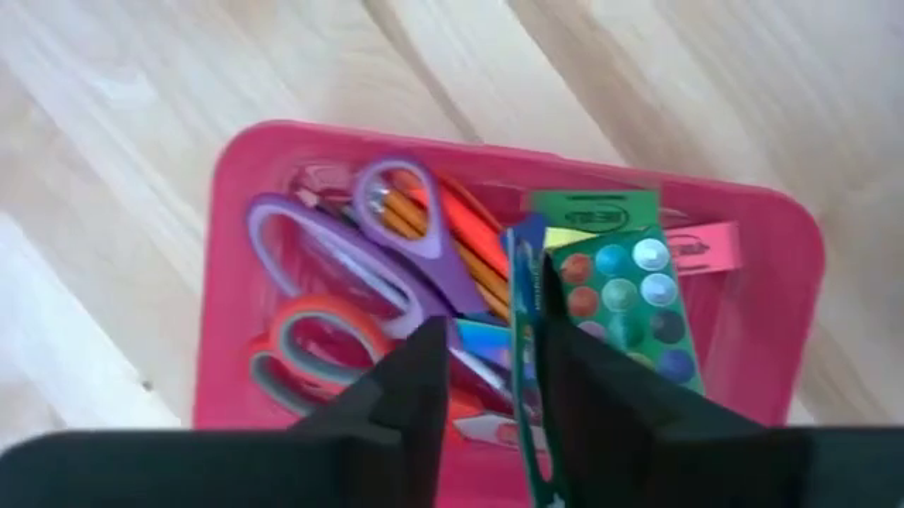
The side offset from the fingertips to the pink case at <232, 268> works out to 10 cm to the left.
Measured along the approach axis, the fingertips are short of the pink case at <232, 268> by 7 cm.
